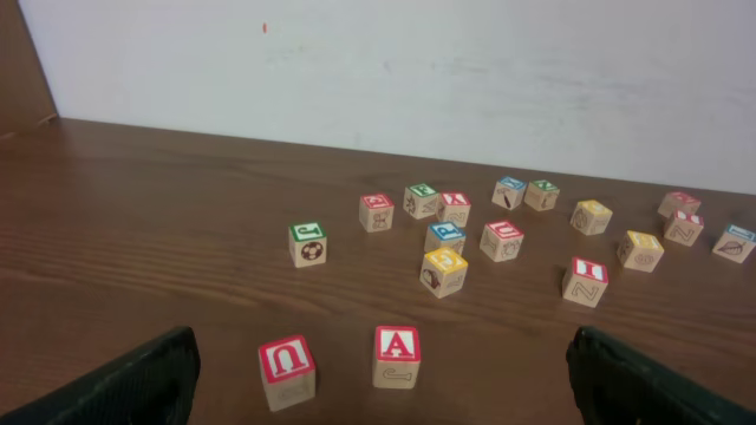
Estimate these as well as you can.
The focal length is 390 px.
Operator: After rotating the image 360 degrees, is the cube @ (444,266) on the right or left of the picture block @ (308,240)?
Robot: right
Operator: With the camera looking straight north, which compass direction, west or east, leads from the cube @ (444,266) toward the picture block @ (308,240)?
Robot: west
